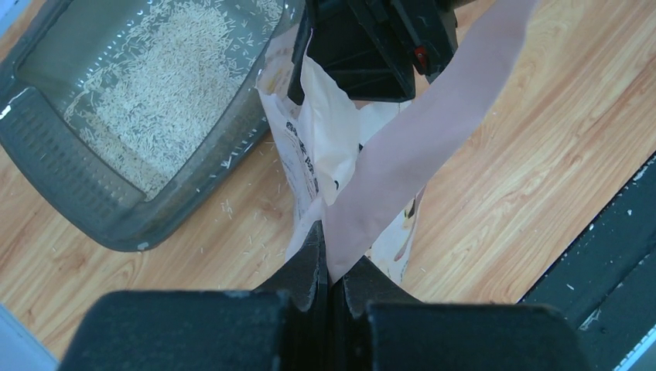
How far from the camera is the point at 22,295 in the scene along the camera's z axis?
1.392 ft

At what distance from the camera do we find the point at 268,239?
0.403 m

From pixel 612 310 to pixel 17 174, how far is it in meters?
0.738

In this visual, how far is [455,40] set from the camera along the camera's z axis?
14.4 centimetres

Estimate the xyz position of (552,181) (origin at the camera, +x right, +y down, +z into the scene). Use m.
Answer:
(0.250, -0.009, 0.380)

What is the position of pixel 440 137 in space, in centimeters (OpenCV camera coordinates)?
(3.1, -1.5, 9.7)

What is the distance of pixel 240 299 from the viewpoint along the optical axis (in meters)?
0.034

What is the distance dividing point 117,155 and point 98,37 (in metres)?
0.143

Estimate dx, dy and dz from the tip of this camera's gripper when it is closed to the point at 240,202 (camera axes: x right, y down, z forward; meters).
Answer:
(-0.112, 0.000, 0.257)

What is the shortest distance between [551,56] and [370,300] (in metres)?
0.433

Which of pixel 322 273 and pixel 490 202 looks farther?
pixel 490 202

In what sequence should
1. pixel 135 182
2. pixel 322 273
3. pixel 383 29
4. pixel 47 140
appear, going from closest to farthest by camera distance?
pixel 322 273, pixel 383 29, pixel 47 140, pixel 135 182

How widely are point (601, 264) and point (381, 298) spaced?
0.417 metres

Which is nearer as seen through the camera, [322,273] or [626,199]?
[322,273]

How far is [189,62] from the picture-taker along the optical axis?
0.404 meters

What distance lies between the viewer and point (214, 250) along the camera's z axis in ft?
1.336

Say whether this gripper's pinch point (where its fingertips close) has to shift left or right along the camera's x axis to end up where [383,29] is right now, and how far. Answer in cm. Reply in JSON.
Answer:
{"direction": "right", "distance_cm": 2.2}

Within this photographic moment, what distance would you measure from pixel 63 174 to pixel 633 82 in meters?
0.634

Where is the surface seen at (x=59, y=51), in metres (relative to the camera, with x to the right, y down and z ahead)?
(-0.311, -0.156, 0.375)

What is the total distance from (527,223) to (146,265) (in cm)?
45.9

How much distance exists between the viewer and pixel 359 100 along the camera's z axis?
0.605 ft

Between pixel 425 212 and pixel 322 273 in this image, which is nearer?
pixel 322 273

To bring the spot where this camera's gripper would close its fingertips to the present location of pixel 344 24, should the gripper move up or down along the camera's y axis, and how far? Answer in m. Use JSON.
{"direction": "up", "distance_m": 0.090}

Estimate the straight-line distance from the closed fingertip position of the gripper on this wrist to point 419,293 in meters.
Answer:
0.279

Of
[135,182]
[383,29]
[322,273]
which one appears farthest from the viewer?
[135,182]

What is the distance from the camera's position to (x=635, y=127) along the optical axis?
0.374m

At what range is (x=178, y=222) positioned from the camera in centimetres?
34.3
